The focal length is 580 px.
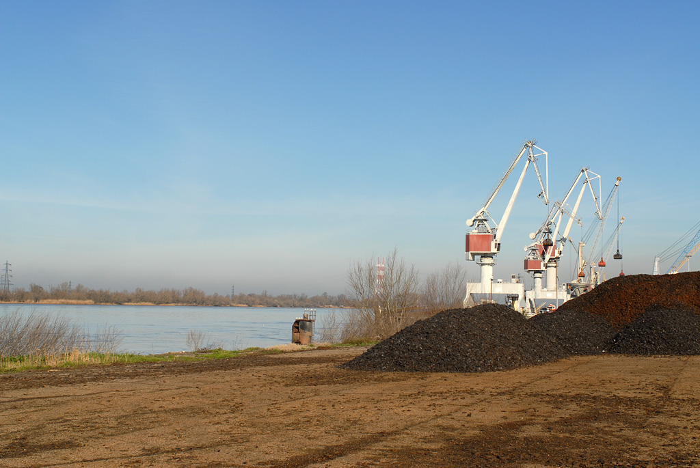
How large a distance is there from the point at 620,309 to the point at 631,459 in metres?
22.8

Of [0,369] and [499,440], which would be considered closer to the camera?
[499,440]

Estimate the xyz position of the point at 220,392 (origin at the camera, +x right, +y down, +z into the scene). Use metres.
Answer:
(-2.69, 3.29, 12.09)

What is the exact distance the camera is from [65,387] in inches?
498

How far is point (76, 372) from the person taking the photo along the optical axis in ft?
51.2

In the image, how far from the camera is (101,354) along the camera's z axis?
66.2 ft

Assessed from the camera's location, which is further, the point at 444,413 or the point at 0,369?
the point at 0,369

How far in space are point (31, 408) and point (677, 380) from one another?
13.8 metres

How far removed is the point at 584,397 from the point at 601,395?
447mm

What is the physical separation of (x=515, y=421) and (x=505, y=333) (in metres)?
10.3

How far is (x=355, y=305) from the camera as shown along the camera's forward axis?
3166cm

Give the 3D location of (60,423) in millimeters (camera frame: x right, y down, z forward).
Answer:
(-4357, 2850, 8773)

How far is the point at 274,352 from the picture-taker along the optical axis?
22641 mm

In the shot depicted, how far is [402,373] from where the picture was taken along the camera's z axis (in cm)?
1552

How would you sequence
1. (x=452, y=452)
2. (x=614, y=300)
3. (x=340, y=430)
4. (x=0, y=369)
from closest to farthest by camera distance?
(x=452, y=452) → (x=340, y=430) → (x=0, y=369) → (x=614, y=300)

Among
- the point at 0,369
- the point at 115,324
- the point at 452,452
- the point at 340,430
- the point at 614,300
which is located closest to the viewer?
the point at 452,452

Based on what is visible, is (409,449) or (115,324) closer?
(409,449)

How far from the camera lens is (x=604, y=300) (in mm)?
28469

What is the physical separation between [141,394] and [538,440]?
783 centimetres

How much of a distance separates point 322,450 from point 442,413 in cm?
311

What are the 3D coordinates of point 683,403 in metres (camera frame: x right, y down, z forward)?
(6.02, 3.06, 10.53)

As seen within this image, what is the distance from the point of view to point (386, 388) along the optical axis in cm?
1273

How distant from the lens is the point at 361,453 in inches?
271
